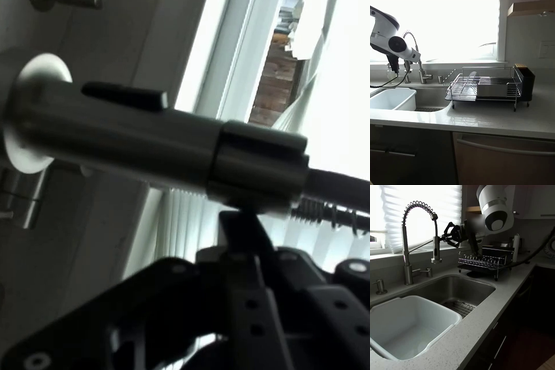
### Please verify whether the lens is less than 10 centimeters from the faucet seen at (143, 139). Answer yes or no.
no

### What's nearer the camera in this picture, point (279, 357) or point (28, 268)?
Point (279, 357) is closest.

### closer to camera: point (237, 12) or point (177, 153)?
Point (177, 153), by the look of it.

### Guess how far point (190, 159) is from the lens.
15.1 centimeters, roughly.

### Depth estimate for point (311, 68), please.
The camera is 49.4 centimeters from point (311, 68).

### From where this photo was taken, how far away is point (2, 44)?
42.0 centimeters or so.

